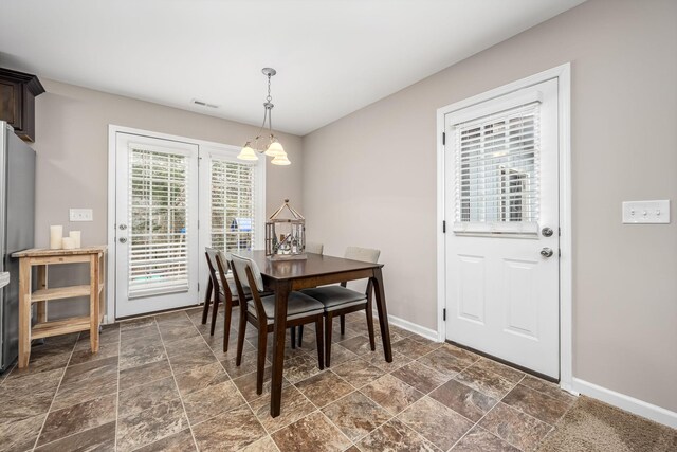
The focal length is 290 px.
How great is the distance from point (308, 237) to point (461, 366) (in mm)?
2903

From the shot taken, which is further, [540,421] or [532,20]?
[532,20]

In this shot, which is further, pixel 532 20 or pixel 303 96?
pixel 303 96

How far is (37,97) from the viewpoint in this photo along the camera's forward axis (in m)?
2.81

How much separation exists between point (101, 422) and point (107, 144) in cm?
280

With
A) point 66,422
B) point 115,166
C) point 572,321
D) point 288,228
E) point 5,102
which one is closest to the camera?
point 66,422

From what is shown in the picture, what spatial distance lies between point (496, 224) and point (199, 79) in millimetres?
3092

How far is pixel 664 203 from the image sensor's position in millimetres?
1583

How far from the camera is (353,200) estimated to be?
3732 mm

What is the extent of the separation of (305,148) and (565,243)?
12.2 ft

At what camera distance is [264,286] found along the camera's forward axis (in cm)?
200

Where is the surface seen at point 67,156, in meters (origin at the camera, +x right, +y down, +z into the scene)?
(-2.79, -0.72, 2.95)

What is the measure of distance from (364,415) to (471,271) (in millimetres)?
1465

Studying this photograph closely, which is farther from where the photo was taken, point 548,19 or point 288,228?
point 288,228

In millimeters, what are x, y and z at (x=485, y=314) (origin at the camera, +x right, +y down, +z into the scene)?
(1217, 738, 2389)

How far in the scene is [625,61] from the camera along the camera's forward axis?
5.62 feet

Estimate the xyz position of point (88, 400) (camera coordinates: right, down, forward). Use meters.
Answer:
(-1.56, 1.09, 1.80)

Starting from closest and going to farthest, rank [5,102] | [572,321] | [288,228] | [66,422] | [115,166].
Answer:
[66,422], [572,321], [5,102], [115,166], [288,228]

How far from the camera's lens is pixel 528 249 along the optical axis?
2.13 meters

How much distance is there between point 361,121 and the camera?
3605 mm

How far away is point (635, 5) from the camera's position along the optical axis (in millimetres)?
1682

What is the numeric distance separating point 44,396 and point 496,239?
3331mm

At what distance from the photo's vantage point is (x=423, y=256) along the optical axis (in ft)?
9.37
